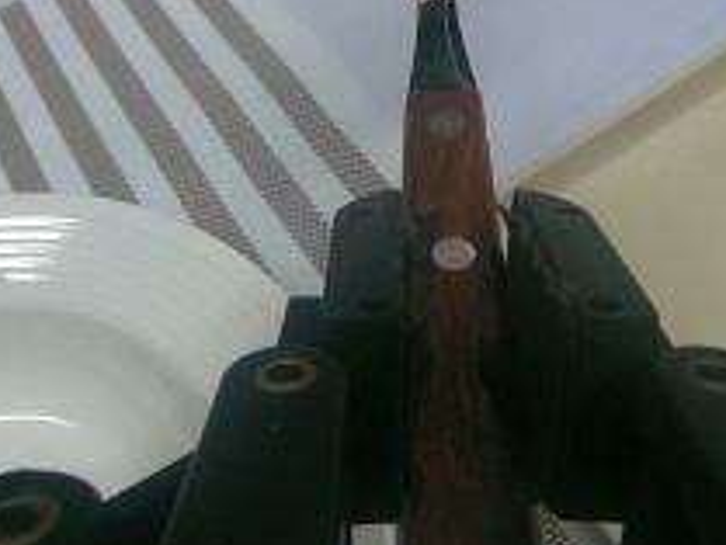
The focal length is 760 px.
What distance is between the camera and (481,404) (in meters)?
0.090

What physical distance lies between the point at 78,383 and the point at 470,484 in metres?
0.145

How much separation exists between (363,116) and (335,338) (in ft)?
0.597

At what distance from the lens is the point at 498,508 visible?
0.083m

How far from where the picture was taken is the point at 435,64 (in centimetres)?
12.7

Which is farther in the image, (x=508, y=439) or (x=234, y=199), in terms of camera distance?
(x=234, y=199)

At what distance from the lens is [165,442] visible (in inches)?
7.47

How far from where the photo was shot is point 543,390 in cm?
8.2

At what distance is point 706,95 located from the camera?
0.228 meters

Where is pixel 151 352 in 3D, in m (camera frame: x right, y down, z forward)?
(-0.052, 0.019, 0.189)

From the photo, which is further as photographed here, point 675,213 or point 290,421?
point 675,213

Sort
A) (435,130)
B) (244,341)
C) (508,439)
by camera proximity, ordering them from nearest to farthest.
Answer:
(508,439) < (435,130) < (244,341)

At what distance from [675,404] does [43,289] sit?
0.569 ft

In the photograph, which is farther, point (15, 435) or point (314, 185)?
point (314, 185)

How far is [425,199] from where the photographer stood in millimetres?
105

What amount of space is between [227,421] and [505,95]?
0.203 m

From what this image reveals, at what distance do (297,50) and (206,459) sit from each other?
230 mm

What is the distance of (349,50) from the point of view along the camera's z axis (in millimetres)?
267

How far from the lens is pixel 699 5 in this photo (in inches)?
10.01

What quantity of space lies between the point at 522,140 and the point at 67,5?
19.3cm

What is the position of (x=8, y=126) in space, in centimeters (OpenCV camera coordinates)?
(-12.7, -5.3, 27.1)

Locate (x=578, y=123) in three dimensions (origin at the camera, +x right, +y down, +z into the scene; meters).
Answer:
(0.069, -0.048, 0.237)

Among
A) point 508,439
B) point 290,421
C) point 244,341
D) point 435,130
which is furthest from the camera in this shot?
point 244,341
